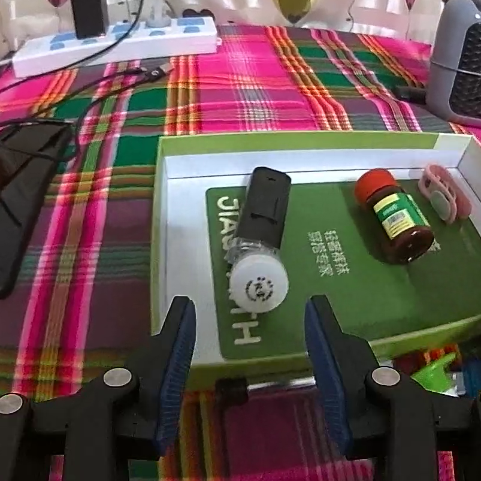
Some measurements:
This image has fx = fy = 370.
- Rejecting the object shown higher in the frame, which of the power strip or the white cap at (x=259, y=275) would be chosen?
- The white cap.
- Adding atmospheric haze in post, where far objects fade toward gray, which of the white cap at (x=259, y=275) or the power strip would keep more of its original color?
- The white cap.
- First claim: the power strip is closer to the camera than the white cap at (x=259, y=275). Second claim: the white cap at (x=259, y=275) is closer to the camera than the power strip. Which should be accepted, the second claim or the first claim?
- The second claim.
